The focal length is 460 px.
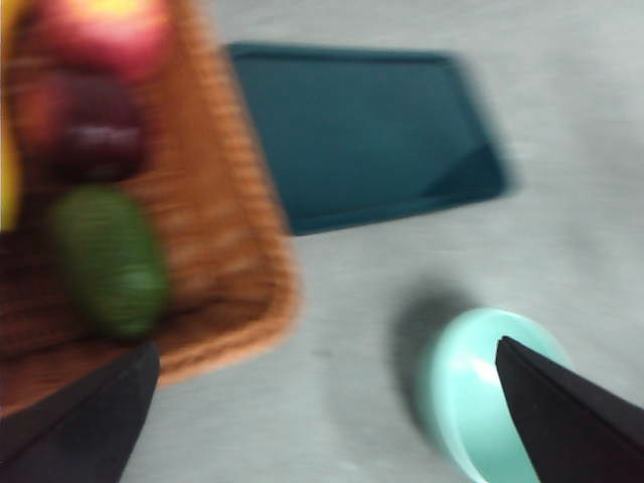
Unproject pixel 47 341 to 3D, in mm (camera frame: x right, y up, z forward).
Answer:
(-153, -54, 249)

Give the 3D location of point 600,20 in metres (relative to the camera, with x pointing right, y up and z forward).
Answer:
(0.393, 0.322, 0.664)

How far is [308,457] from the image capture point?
0.961ft

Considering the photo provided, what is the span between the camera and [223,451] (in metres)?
0.274

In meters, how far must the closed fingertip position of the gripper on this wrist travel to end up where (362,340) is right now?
0.219

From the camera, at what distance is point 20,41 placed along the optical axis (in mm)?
286

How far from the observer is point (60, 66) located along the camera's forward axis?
0.258 m

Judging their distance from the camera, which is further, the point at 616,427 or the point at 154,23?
the point at 154,23

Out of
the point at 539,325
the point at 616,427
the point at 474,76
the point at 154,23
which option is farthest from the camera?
the point at 474,76

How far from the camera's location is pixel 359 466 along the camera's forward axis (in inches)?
12.03

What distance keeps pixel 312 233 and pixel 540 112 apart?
0.340 m

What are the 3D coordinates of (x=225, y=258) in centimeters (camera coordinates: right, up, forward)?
(-6.5, -1.0, 28.6)

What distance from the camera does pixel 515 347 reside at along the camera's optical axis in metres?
0.112

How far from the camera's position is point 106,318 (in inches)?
9.11

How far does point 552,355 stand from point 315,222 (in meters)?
0.202

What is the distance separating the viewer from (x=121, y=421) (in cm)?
10.4

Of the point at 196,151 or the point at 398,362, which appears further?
the point at 398,362

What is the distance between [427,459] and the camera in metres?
0.328

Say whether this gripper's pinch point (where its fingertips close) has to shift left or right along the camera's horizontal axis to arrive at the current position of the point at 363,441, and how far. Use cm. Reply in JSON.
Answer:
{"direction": "right", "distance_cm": 2.2}

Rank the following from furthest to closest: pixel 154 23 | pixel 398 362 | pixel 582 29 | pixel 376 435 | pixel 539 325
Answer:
pixel 582 29 → pixel 539 325 → pixel 398 362 → pixel 376 435 → pixel 154 23

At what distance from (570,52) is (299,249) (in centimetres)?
49.0

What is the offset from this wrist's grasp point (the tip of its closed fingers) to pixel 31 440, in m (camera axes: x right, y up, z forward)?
(-0.052, -0.004, -0.046)

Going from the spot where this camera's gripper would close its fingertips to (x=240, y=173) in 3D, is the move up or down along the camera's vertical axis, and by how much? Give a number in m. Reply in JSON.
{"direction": "up", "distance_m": 0.070}

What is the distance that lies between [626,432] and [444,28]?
50.4cm

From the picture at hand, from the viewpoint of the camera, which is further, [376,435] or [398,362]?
[398,362]

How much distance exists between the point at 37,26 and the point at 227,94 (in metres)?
0.110

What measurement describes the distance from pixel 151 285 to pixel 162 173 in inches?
3.78
